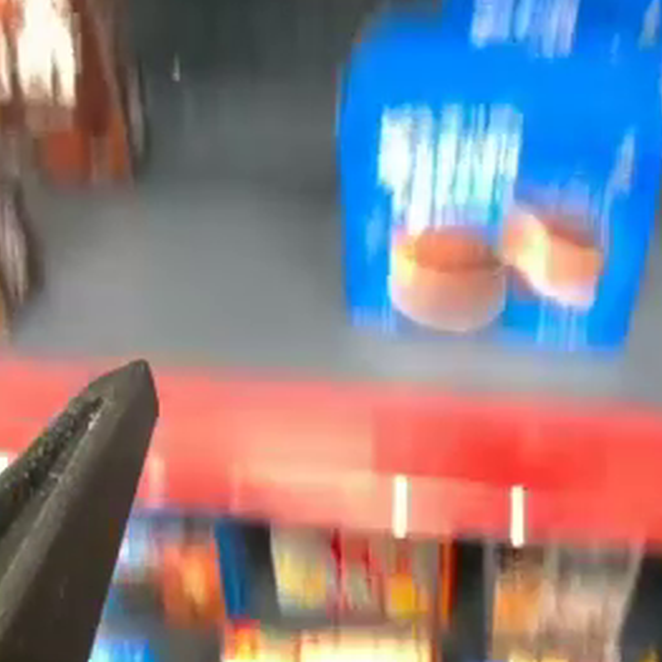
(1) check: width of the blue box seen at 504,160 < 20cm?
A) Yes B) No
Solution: A
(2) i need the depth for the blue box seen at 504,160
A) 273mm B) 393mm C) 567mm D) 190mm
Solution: A
